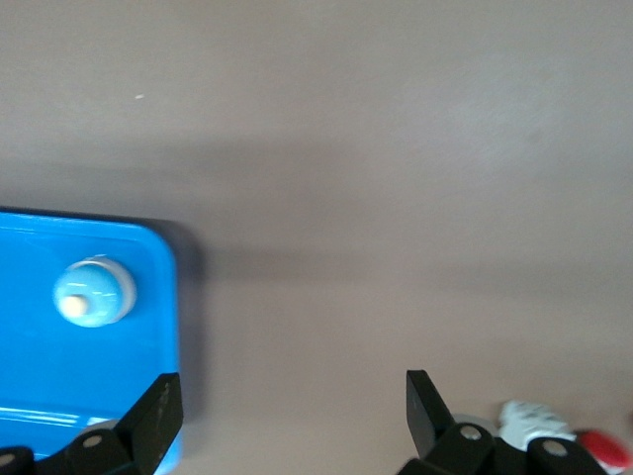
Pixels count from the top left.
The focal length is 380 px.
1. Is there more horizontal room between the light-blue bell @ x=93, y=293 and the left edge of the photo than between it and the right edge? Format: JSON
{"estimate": "no"}
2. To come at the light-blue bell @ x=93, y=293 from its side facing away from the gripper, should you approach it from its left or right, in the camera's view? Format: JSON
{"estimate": "left"}
